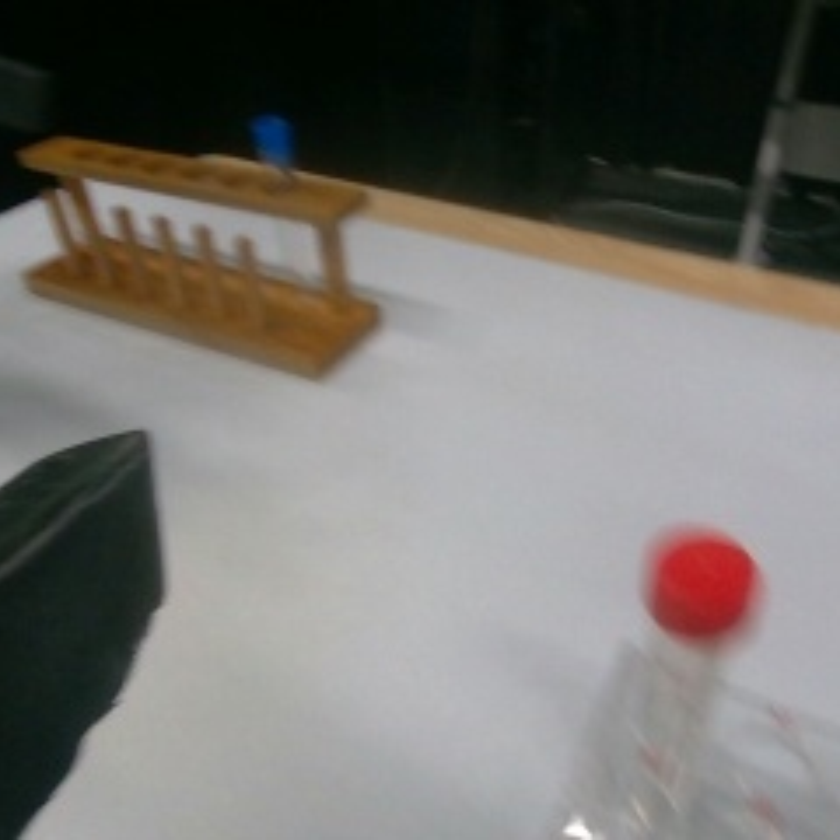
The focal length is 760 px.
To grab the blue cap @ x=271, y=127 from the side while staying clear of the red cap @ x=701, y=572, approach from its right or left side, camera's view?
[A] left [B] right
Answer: A
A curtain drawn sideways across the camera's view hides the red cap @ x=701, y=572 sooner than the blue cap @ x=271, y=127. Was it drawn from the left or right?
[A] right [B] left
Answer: A
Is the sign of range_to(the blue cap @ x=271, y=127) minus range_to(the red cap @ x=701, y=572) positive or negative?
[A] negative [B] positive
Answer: B
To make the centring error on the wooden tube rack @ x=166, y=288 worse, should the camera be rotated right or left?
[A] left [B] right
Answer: B
